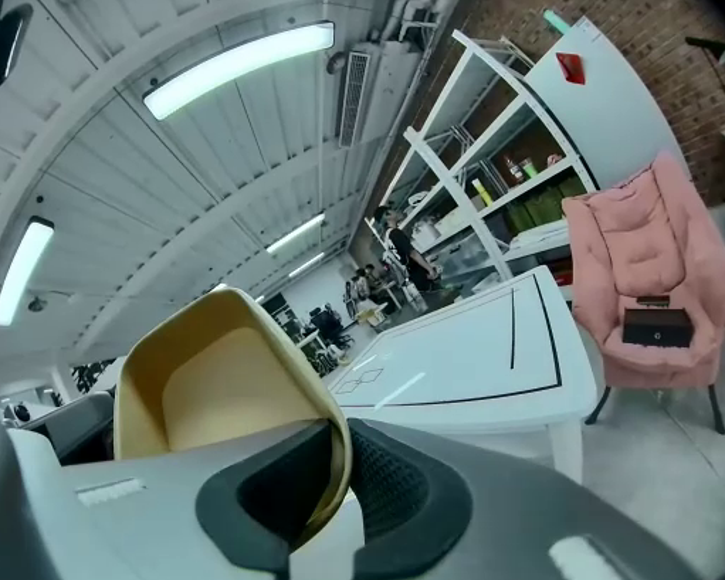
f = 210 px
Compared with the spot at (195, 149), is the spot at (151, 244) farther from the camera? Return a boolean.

true

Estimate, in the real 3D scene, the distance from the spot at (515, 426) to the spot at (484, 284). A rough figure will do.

about 2.2m

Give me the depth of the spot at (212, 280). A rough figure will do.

about 3.8m

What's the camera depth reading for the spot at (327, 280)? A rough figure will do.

about 5.7m

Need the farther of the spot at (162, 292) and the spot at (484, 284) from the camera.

the spot at (162, 292)

